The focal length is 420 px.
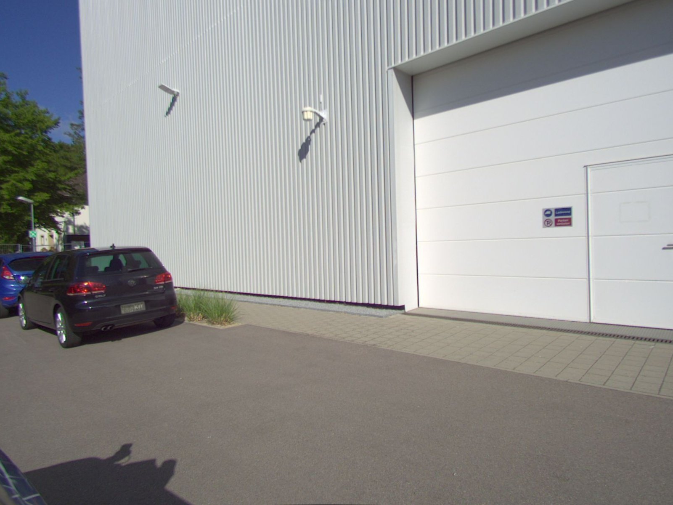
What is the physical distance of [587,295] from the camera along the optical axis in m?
6.22

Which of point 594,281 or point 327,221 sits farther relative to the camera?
point 327,221

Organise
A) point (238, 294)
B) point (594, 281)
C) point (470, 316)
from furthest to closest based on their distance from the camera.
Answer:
point (238, 294), point (470, 316), point (594, 281)

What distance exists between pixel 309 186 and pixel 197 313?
3.46 metres

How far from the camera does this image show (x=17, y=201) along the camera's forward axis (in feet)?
96.4

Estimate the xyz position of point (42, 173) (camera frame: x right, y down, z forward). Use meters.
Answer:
(-20.88, -5.48, 29.49)

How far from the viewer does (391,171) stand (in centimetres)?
766

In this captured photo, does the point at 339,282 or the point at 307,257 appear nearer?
the point at 339,282

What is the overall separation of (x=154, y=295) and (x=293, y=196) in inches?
154

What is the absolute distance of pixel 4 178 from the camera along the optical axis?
30113 millimetres

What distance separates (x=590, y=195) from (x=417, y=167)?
294cm

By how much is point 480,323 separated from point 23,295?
8236 mm

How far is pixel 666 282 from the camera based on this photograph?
561 cm

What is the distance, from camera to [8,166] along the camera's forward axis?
3057 centimetres

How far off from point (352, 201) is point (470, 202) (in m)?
2.22

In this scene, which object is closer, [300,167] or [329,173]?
[329,173]

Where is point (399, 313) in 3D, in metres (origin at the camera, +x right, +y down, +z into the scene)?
(1.14, 1.07, 7.57)

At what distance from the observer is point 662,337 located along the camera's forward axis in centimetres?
565

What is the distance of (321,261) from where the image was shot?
8.93m

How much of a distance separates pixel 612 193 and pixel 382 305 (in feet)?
13.5

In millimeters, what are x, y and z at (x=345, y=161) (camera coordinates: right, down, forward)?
(178, -1775, 8400)

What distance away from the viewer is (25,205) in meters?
29.1

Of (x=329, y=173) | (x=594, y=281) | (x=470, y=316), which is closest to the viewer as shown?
(x=594, y=281)
